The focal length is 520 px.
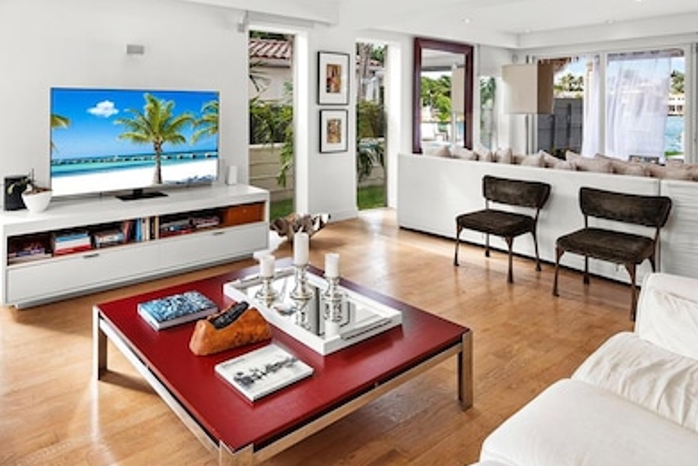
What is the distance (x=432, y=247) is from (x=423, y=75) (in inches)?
142

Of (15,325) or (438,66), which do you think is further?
(438,66)

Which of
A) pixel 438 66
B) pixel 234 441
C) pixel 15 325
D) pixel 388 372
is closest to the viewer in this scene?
pixel 234 441

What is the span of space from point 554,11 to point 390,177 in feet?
9.19

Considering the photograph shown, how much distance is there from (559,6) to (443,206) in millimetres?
2804

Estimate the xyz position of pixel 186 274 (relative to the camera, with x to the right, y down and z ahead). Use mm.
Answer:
(-1326, 327, 4106)

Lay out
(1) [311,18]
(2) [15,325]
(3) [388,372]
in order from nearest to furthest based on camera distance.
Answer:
(3) [388,372] → (2) [15,325] → (1) [311,18]

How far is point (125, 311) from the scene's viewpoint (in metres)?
2.41

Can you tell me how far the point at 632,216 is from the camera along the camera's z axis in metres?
4.07

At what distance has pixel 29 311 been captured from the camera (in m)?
3.23

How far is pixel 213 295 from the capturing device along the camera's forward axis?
8.73ft

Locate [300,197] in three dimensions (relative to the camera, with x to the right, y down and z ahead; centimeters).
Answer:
(-57, -42, 585)

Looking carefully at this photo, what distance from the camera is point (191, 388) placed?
1813 millimetres

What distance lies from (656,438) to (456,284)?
2544mm

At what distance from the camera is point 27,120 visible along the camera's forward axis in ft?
11.6

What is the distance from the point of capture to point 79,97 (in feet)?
11.6

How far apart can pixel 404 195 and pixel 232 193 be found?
210cm

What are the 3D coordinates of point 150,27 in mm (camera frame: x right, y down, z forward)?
(-1716, -1777, 4135)

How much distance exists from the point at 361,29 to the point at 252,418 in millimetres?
4937

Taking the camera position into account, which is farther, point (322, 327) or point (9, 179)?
point (9, 179)

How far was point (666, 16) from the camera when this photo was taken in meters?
6.92

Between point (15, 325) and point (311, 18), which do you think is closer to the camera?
point (15, 325)

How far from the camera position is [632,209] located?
4068mm
